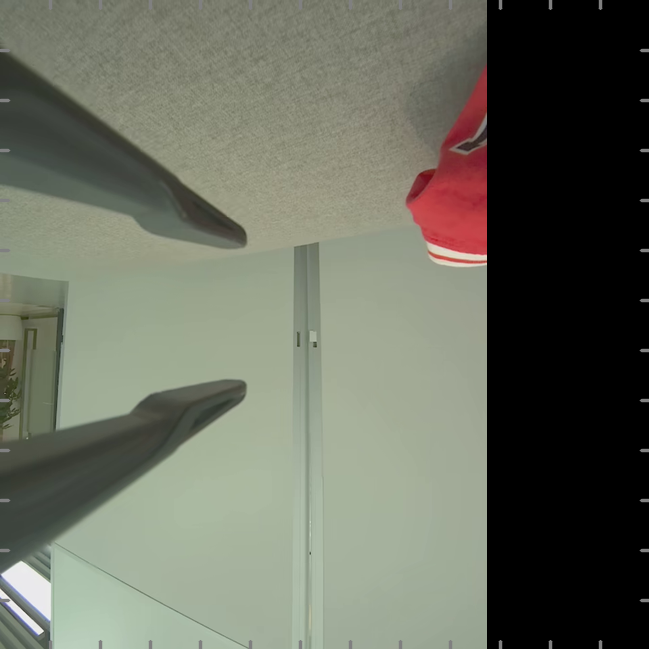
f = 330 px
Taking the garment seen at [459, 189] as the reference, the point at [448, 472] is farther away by 444 millimeters.
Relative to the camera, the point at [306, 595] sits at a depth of 690 millimeters.
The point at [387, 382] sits 640 millimeters from the camera.
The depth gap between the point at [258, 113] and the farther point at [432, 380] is 426 millimeters.
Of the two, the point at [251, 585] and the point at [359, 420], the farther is the point at [251, 585].
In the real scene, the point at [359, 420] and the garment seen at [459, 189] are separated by 609 millimeters, point to point.
